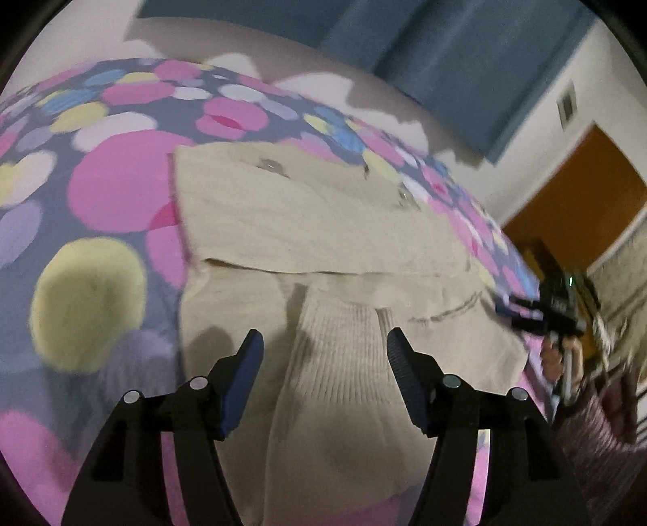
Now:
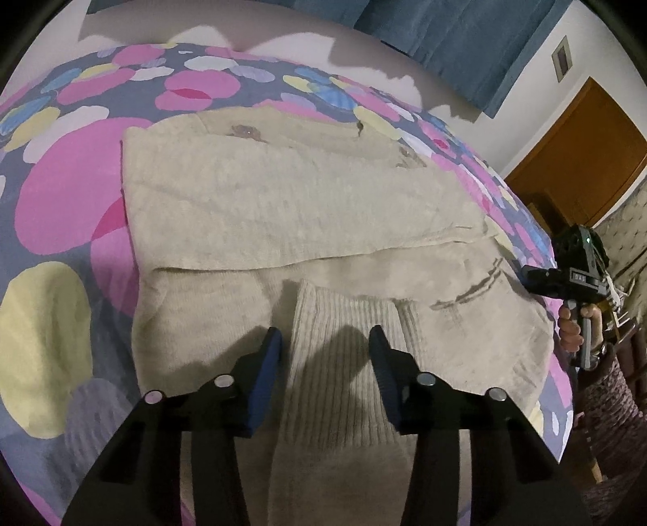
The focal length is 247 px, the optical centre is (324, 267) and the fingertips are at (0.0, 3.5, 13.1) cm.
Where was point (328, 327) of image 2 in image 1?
[325, 318]
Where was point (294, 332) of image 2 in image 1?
[301, 318]
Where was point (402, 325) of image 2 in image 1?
[381, 326]
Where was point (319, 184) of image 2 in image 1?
[328, 215]
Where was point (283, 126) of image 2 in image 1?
[301, 163]
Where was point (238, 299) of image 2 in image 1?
[261, 290]
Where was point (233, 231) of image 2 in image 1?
[262, 241]
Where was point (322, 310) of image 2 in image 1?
[322, 306]
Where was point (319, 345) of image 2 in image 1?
[317, 330]
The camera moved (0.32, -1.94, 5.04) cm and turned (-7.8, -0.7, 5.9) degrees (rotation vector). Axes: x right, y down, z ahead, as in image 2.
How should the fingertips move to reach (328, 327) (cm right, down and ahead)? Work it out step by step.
Same point in image 1: (325, 318)
Lens distortion: small
Without the rotation = (325, 318) rotated by (7.8, 0.7, -5.9) degrees = (331, 283)
Shift in y = 283 − 327 = -44 px
Pixels from centre = 283 − 267 = 16 px
Depth = (focal length × move down − pixels from centre × move ahead) / shift = (247 × (-1.94) − 16 × 5.04) / (-44) = (-479.18 − 80.64) / (-44) = -559.82 / (-44) = 12.7 cm
Right of the camera = (x − centre x) × depth / focal length = (328 − 324) × 12.7 / 247 = 0.2 cm
Down from the camera = (y − centre y) × depth / focal length = (327 − 267) × 12.7 / 247 = 3.1 cm
From the fingertips = (right, down, depth) − fingertips = (0.2, 3.1, 12.7) − (0.0, 3.5, 13.1) = (0.2, -0.4, -0.4) cm
Between the fingers? yes
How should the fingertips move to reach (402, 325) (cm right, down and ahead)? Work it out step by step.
Same point in image 1: (381, 326)
Lens distortion: small
Without the rotation = (381, 326) rotated by (7.8, 0.7, -5.9) degrees = (387, 285)
Shift in y = 285 − 325 = -40 px
Pixels from centre = 285 − 267 = 18 px
Depth = (focal length × move down − pixels from centre × move ahead) / shift = (247 × (-1.94) − 18 × 5.04) / (-40) = (-479.18 − 90.72) / (-40) = -569.9 / (-40) = 14.2 cm
Right of the camera ≈ 4.8 cm
Down from the camera ≈ 3.5 cm
From the fingertips = (right, down, depth) − fingertips = (4.8, 3.5, 14.2) − (0.0, 3.5, 13.1) = (4.8, 0.0, 1.1) cm
Between the fingers? maybe
